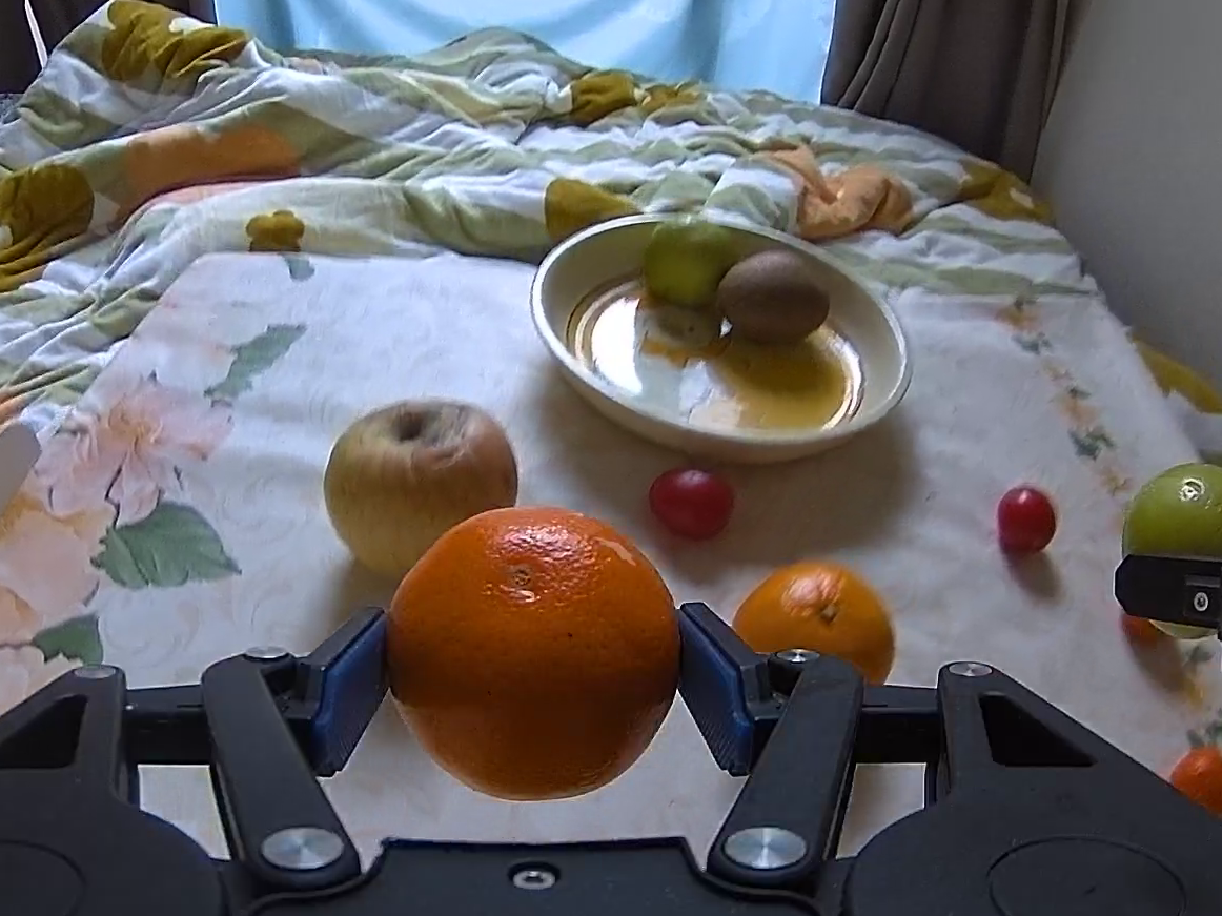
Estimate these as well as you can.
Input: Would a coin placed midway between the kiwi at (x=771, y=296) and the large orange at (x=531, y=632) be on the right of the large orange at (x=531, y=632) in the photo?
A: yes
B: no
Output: A
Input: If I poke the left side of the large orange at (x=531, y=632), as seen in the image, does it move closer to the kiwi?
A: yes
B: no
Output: A
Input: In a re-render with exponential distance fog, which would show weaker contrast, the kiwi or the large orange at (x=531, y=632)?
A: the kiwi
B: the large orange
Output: A
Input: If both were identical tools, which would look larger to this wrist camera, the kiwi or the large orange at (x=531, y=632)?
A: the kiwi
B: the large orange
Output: B
